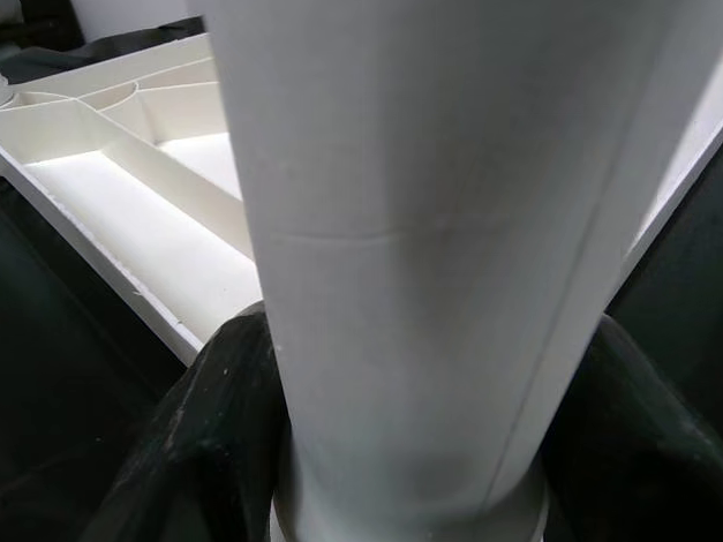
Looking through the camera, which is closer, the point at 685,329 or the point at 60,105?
the point at 685,329

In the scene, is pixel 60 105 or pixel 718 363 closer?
pixel 718 363

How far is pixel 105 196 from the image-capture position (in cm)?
23.1

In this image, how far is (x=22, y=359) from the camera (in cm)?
16.4

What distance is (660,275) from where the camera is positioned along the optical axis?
0.179 m

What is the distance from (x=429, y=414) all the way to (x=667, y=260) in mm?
178

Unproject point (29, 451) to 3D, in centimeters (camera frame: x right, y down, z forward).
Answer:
(-9.9, 5.4, 14.0)

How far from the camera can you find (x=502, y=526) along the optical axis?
0.063 metres

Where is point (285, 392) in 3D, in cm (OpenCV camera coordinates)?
(-1.0, 1.6, 6.2)

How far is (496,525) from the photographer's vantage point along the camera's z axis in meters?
0.063

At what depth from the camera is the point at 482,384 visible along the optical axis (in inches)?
2.03

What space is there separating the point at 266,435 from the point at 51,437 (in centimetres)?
11.9

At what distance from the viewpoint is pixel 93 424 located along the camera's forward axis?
0.478 feet

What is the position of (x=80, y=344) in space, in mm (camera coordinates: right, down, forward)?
(-101, 26, 168)

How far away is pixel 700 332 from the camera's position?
15.7 centimetres

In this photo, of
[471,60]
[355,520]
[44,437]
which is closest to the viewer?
[471,60]

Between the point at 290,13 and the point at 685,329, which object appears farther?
the point at 685,329

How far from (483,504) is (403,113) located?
0.049 m

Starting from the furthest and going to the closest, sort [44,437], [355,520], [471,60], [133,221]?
[133,221] > [44,437] > [355,520] > [471,60]

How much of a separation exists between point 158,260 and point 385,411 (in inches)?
6.45

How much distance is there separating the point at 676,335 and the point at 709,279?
1.53 inches

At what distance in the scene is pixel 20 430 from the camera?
0.145 metres
